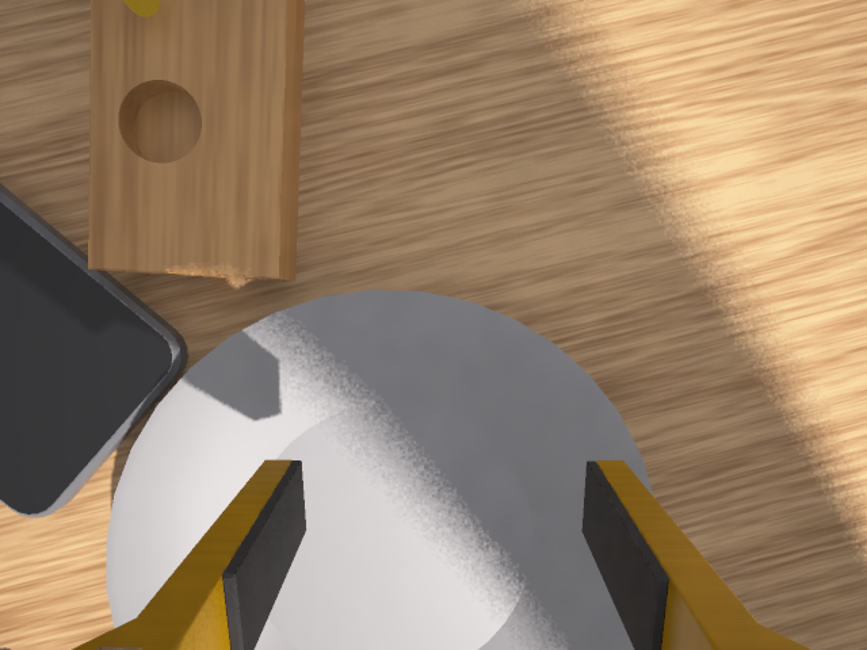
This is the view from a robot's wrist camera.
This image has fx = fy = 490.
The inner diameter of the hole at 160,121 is 1 inch.
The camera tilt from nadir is 4°.
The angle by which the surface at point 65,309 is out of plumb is 90°.
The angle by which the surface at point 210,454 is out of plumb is 71°.
